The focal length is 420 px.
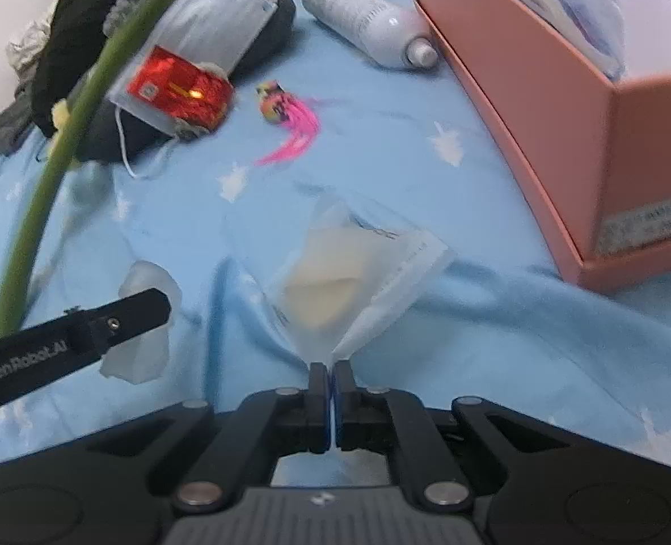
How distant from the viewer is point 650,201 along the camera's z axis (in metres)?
0.13

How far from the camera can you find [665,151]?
107 millimetres

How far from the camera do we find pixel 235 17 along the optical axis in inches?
14.42

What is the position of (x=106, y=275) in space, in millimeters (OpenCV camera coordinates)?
(-199, 3, 330)

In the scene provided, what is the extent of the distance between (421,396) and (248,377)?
9.4 centimetres

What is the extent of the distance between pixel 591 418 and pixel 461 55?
25.4 centimetres

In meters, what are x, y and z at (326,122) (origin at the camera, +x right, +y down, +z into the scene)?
(-0.007, -0.125, 0.336)

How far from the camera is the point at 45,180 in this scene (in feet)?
1.14

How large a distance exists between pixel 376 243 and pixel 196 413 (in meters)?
0.10

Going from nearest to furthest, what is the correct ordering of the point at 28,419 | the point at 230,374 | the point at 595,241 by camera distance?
the point at 595,241, the point at 230,374, the point at 28,419

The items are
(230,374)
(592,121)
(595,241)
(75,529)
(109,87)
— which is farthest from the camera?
(109,87)

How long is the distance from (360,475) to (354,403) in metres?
0.10

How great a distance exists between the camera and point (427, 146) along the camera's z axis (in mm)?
281

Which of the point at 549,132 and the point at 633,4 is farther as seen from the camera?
the point at 633,4

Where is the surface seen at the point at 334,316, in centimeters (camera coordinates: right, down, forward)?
(0.0, 1.7, 16.2)

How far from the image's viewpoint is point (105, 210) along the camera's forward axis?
0.39m

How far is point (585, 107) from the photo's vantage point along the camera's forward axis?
0.371 feet

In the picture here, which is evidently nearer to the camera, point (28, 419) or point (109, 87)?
point (28, 419)

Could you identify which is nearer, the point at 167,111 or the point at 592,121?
the point at 592,121

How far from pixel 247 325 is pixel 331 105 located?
0.693ft

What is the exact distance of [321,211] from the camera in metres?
0.27

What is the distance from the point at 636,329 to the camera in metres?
0.16

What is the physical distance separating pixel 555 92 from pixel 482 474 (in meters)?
0.14
